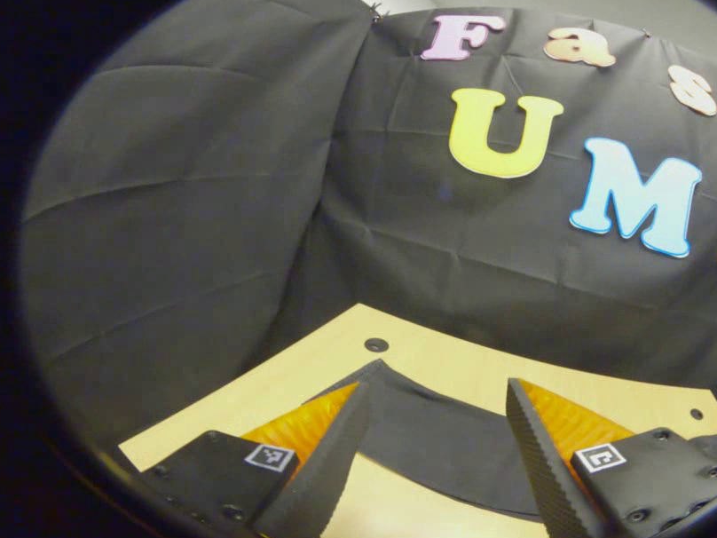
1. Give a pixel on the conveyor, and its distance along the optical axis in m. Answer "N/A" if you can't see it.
N/A
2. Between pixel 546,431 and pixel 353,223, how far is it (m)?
1.098
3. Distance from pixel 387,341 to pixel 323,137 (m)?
1.026
